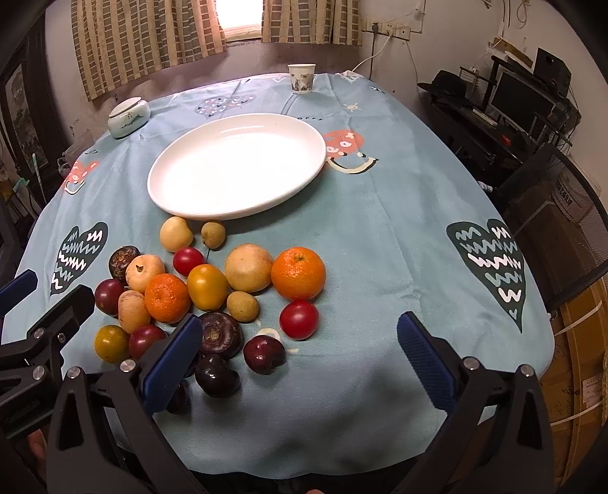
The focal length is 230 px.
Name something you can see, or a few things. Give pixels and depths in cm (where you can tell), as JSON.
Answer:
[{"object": "red tomato", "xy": [299, 319], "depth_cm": 17.4}, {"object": "mesh chair", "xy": [562, 224]}]

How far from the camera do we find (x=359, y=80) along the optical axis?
565 mm

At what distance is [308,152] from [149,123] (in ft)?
1.676

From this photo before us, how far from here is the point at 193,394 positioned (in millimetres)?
150

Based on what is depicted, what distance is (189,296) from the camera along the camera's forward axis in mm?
188

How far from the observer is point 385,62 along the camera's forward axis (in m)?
0.907

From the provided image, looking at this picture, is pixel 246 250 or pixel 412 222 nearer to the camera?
pixel 246 250

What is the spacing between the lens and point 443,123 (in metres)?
0.899

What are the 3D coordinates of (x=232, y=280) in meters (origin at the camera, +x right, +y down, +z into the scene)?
(-0.060, 0.028, 0.196)

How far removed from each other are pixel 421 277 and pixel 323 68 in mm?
1238

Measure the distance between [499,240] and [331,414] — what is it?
0.292 metres

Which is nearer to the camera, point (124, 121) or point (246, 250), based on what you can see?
point (246, 250)

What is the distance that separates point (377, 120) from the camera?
394 mm

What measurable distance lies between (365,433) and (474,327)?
0.466ft

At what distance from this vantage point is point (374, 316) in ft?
0.625

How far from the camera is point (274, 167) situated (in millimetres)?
311

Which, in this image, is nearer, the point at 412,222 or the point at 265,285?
the point at 265,285

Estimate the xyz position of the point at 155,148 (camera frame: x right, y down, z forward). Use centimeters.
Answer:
(-30.4, -21.0, 38.6)
